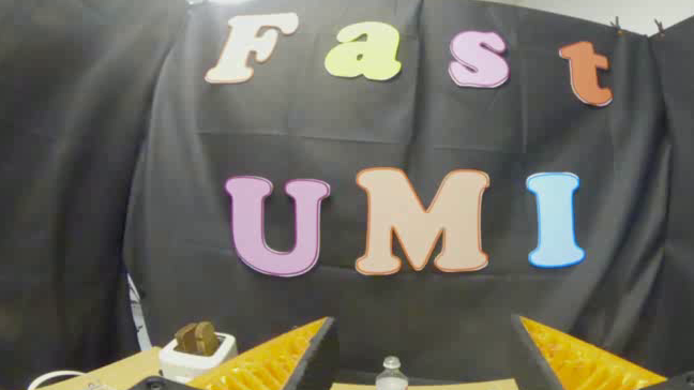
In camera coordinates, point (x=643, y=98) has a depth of 34.1 in.
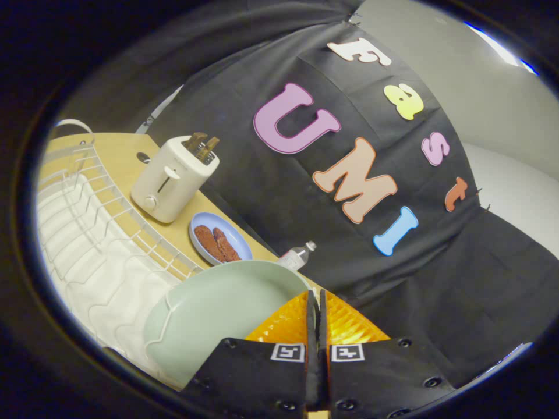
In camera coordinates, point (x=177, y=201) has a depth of 15.3 in.
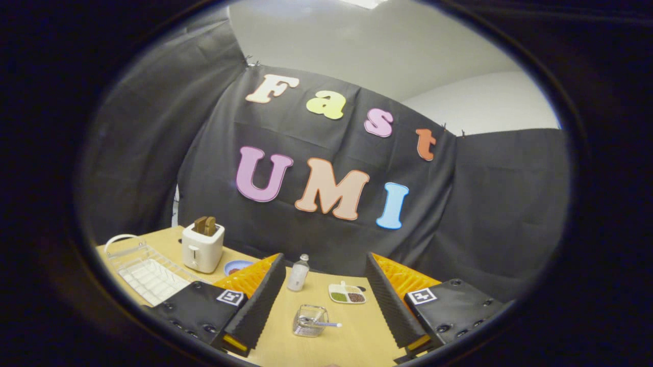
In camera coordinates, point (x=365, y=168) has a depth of 37.6 in.
